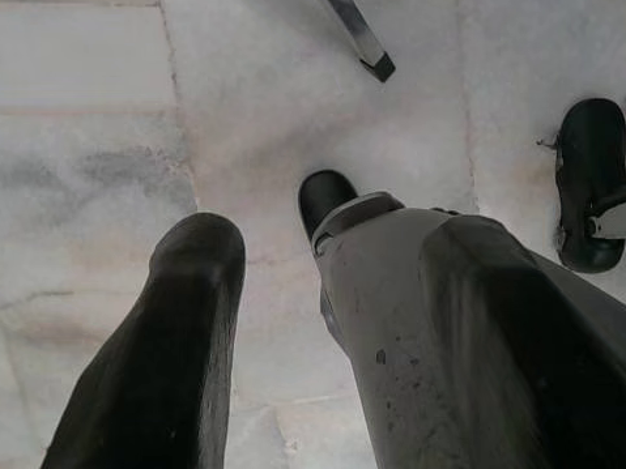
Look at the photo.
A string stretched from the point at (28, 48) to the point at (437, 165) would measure forty-six centimetres.
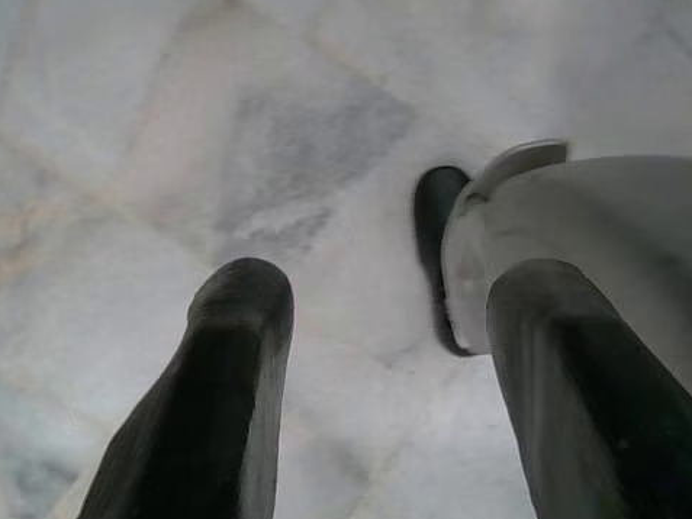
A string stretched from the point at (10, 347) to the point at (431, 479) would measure forty-seven centimetres.
